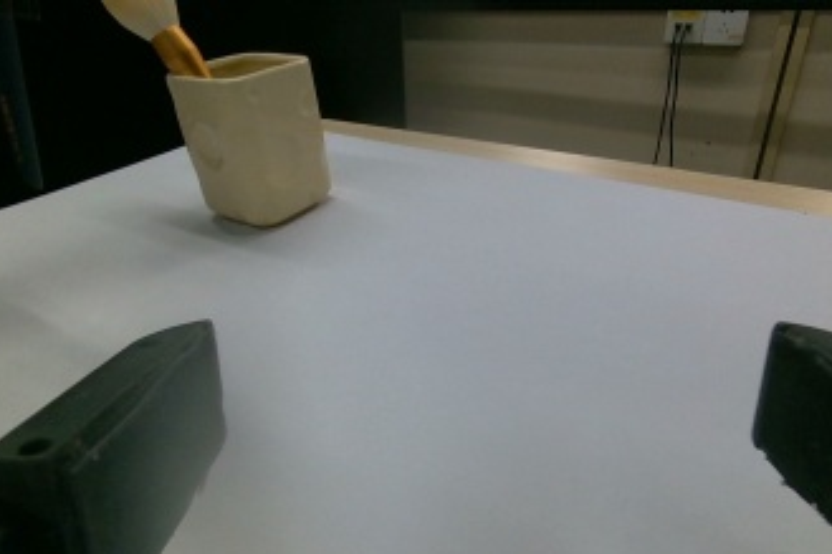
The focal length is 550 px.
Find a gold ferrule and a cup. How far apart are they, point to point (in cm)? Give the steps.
Gold ferrule: at (175, 46), depth ≈ 36.8 cm
Cup: at (249, 120), depth ≈ 36.4 cm
Offset across the image ≈ 7.3 cm
Depth offset = 36.8 - 36.4 = 0.4 cm
Straight-line distance = √(offset across the image² + depth offset²) = √(7.3² + 0.4²) = 7.3 cm
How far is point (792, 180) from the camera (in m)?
1.31
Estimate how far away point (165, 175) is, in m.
0.53
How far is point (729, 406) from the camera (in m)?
0.23
